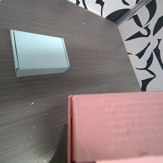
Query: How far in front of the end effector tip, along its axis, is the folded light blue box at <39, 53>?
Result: 7.6 in
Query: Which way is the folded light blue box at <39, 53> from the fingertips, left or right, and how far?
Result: 3.4 in left
